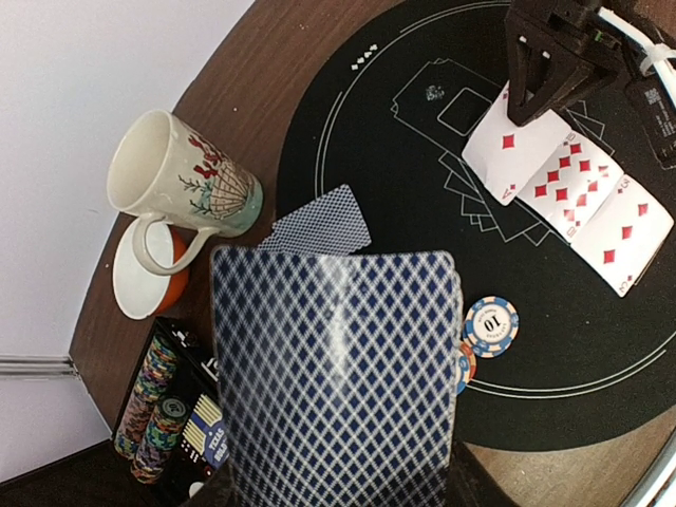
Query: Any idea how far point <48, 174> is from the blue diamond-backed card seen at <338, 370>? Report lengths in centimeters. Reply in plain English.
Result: Looks like 52.8 cm.
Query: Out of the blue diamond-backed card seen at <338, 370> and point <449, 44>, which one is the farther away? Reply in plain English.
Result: Point <449, 44> sits farther back.
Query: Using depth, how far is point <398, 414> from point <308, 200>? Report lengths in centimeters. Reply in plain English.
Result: Somewhere around 28.6 cm.
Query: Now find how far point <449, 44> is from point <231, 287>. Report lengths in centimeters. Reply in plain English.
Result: Straight line: 35.5 cm.
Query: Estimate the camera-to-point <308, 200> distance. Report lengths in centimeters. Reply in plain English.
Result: Its depth is about 33.6 cm.
